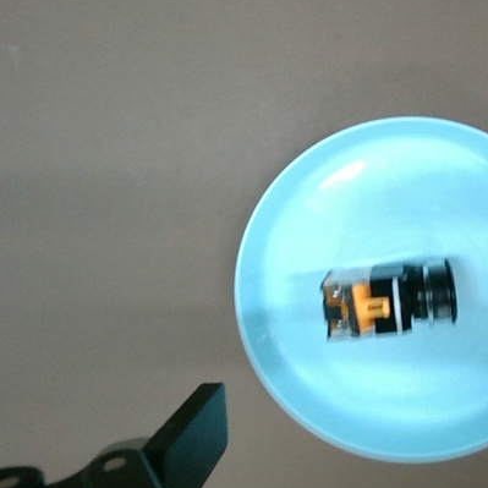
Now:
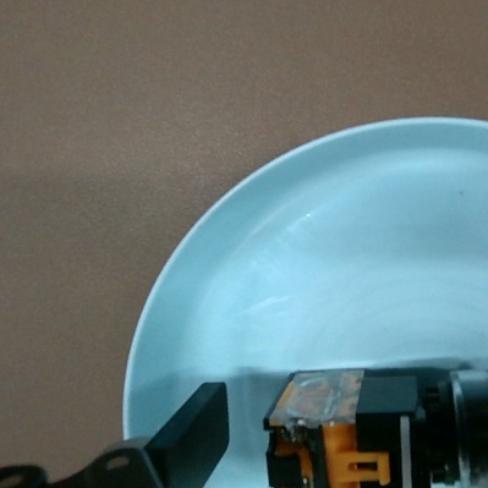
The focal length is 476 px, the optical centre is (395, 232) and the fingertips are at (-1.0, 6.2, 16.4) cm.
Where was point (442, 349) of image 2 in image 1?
[417, 251]
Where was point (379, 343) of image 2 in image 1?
[381, 249]
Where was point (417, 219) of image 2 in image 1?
[403, 177]
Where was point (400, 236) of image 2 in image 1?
[393, 187]
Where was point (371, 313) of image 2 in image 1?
[376, 231]
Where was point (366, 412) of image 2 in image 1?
[375, 277]
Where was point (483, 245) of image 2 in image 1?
[442, 191]
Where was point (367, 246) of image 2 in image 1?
[373, 192]
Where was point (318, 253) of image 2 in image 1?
[345, 197]
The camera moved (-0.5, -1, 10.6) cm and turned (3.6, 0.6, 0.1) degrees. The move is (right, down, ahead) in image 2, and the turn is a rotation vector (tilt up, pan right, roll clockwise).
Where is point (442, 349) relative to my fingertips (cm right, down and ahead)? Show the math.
In image 1: (417, 251)
Lens distortion: small
With the camera's turn undone = (417, 251) rotated by (-3.6, -0.6, -0.1) degrees = (412, 281)
Shift in y = 281 - 349 = -68 px
Pixels from centre = 281 - 232 = 49 px
Depth = (focal length * move down - pixels from centre * move ahead) / shift = (476 * (-1) - 49 * 10.6) / (-68) = (-476 - 519.4) / (-68) = -995.4 / (-68) = 14.6 cm
Right of the camera = (x - centre x) * depth / focal length = (442 - 395) * 14.6 / 476 = 1.4 cm
Down from the camera = (y - centre y) * depth / focal length = (349 - 232) * 14.6 / 476 = 3.6 cm
From the fingertips = (right, down, depth) - fingertips = (1.4, 3.6, 14.6) - (-1.0, 6.2, 16.4) = (2.4, -2.6, -1.8) cm
Would the fingertips close on that exact spot? no
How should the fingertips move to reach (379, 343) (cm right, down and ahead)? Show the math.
In image 1: (381, 249)
Lens distortion: small
With the camera's turn undone = (381, 249) rotated by (-3.6, -0.6, -0.1) degrees = (376, 279)
Shift in y = 279 - 343 = -64 px
Pixels from centre = 279 - 232 = 47 px
Depth = (focal length * move down - pixels from centre * move ahead) / shift = (476 * (-1) - 47 * 10.6) / (-64) = (-476 - 498.2) / (-64) = -974.2 / (-64) = 15.2 cm
Right of the camera = (x - centre x) * depth / focal length = (379 - 395) * 15.2 / 476 = -0.5 cm
Down from the camera = (y - centre y) * depth / focal length = (343 - 232) * 15.2 / 476 = 3.5 cm
From the fingertips = (right, down, depth) - fingertips = (-0.5, 3.5, 15.2) - (-1.0, 6.2, 16.4) = (0.5, -2.7, -1.2) cm
Would the fingertips close on that exact spot? no
